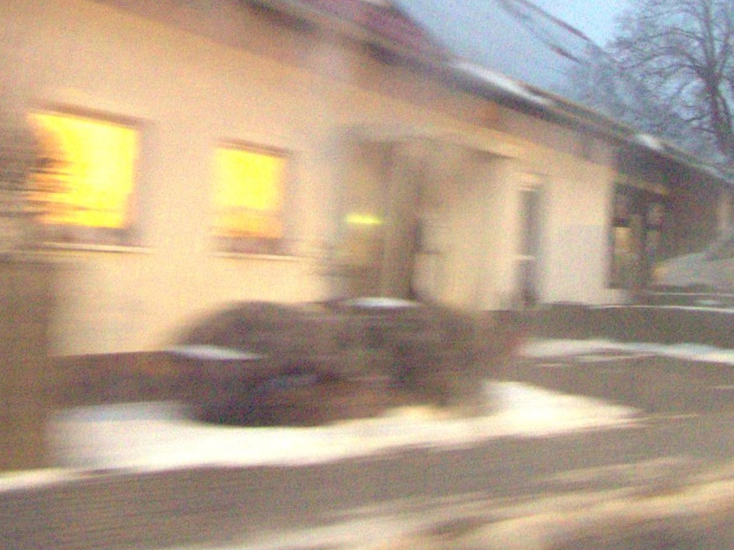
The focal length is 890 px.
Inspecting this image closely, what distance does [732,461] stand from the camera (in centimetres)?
693

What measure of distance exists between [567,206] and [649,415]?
30.5ft

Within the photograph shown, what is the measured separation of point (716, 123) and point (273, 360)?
48195mm

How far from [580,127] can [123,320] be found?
995cm

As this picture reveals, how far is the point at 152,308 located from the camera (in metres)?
8.60

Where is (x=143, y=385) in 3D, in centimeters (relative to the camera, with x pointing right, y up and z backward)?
(-210, -100, -819)

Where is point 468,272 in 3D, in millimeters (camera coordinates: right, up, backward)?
(1604, 34, -14598)

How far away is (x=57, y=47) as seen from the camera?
24.7 feet

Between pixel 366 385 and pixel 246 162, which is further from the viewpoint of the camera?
pixel 246 162

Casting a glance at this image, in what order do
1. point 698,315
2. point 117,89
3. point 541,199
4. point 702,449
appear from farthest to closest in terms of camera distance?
1. point 541,199
2. point 698,315
3. point 117,89
4. point 702,449

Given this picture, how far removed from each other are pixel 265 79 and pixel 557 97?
675 cm

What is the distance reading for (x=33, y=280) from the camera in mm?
5198

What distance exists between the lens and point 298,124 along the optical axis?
406 inches

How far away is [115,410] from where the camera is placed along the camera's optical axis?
6.84 metres

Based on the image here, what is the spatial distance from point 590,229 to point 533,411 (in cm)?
1086

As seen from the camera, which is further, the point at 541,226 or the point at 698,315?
the point at 541,226

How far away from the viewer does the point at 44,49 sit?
24.3 feet

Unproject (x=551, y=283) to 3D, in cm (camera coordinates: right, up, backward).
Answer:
(332, -15, -1668)

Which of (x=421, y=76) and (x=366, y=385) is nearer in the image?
(x=366, y=385)

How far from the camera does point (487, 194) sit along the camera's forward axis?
12.6 m

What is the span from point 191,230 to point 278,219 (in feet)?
4.96

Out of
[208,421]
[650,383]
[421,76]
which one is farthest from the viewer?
[421,76]

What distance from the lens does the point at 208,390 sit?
6677mm
